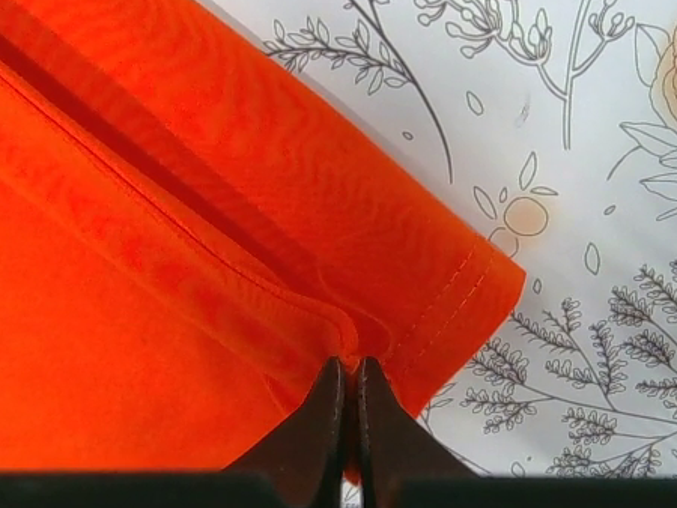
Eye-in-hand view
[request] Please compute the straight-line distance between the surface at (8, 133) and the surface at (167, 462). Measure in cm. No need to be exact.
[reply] 11 cm
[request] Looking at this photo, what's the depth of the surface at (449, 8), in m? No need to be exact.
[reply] 0.15 m
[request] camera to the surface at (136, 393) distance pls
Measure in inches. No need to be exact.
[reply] 7 in
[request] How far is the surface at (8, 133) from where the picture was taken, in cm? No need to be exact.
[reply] 16 cm
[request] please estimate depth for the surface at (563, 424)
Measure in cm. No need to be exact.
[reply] 19 cm
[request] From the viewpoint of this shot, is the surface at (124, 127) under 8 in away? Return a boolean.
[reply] true
